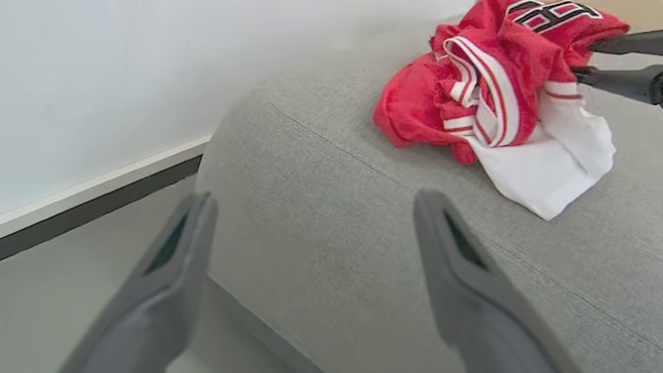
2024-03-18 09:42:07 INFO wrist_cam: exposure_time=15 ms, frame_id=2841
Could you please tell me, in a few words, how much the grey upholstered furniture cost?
Sorry, the photo can't show that.
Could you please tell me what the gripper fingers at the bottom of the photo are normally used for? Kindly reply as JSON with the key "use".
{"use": "grasping and holding objects"}
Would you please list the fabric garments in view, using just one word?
Jersey
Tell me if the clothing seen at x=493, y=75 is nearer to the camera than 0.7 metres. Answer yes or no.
Yes
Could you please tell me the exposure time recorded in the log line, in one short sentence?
The recorded exposure time is 15 ms.
